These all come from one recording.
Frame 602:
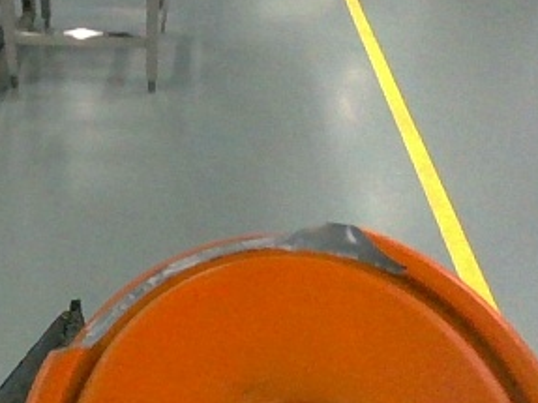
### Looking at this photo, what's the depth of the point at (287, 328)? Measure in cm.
6.7

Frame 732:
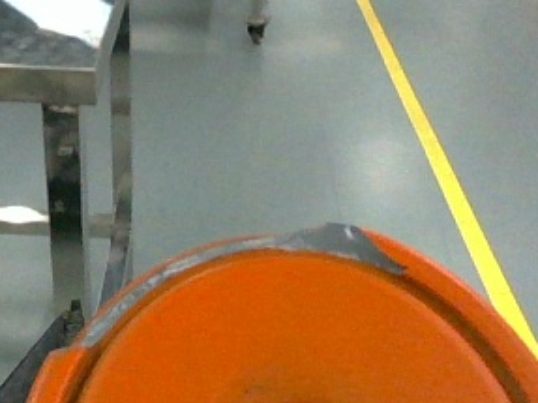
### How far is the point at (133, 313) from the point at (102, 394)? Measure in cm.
0.8

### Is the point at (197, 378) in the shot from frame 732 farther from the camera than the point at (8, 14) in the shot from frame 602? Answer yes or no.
no

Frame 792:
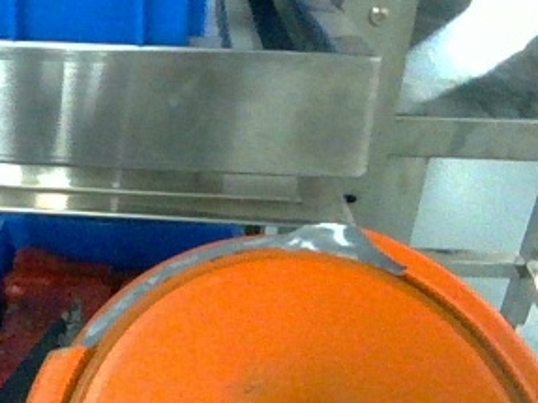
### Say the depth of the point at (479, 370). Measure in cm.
7.1

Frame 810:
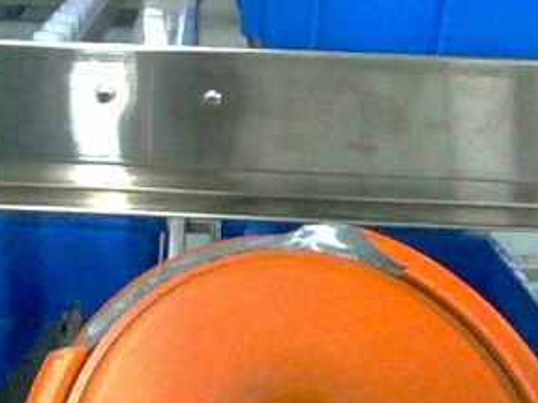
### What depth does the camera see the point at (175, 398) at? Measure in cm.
6.6

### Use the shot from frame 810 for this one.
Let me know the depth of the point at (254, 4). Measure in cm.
41.2

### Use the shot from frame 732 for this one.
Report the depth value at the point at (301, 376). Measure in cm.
6.8

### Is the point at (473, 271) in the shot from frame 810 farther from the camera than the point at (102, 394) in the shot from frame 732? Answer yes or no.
yes

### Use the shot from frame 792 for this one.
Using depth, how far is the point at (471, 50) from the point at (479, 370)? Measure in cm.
77.8

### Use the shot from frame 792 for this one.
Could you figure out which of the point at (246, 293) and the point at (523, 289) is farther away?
point at (523, 289)

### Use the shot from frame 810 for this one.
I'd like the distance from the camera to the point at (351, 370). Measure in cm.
6.8

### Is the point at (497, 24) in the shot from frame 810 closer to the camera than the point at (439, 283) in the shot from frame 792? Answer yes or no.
no

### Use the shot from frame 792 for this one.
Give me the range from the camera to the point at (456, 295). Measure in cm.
7.1

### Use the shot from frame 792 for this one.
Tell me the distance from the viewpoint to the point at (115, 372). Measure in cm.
6.5

